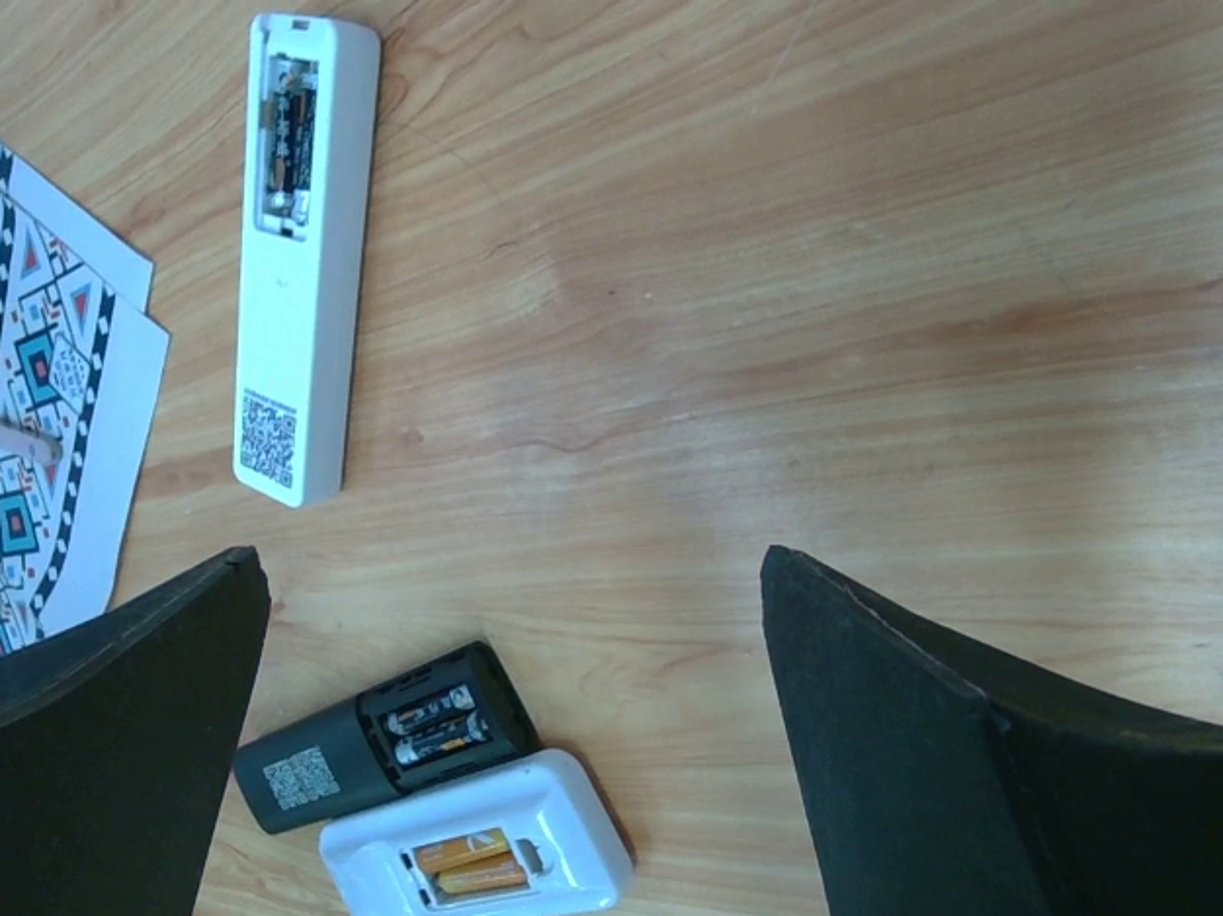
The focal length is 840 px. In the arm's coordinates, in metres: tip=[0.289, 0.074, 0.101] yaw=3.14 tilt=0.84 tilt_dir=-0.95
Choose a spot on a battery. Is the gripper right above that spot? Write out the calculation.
Battery: at (444, 704)
Going straight down, the gripper lands at: (680, 465)
Error right in the picture ≈ -0.075 m
Error up in the picture ≈ -0.087 m
Picture right, in the arm's axes = (cos(yaw), sin(yaw)) = (cos(3.14), sin(3.14)) = (-1.000, 0.002)
Picture up, in the arm's axes = (-sin(yaw), cos(yaw)) = (-0.002, -1.000)
Move = error right × picture right + error up × picture up = -0.075 × (-1.000, 0.002) + (-0.087) × (-0.002, -1.000) = (0.075, 0.087) m
Target = tip + move = (0.289, 0.074) + (0.075, 0.087) = (0.364, 0.161) m
Length of the move = √(0.075² + 0.087²) = 0.115 m
Lined up (within 0.02 m)? 0.115 ≥ 0.02, so no
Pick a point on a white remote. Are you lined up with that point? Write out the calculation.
White remote: at (311, 69)
Going straight down, the gripper lands at: (680, 465)
Error right in the picture ≈ -0.105 m
Error up in the picture ≈ 0.107 m
Picture right, in the arm's axes = (cos(yaw), sin(yaw)) = (cos(3.14), sin(3.14)) = (-1.000, 0.002)
Picture up, in the arm's axes = (-sin(yaw), cos(yaw)) = (-0.002, -1.000)
Move = error right × picture right + error up × picture up = -0.105 × (-1.000, 0.002) + 0.107 × (-0.002, -1.000) = (0.105, -0.107) m
Target = tip + move = (0.289, 0.074) + (0.105, -0.107) = (0.394, -0.033) m
Length of the move = √(0.105² + (-0.107)²) = 0.150 m
Lined up (within 0.02 m)? 0.150 ≥ 0.02, so no
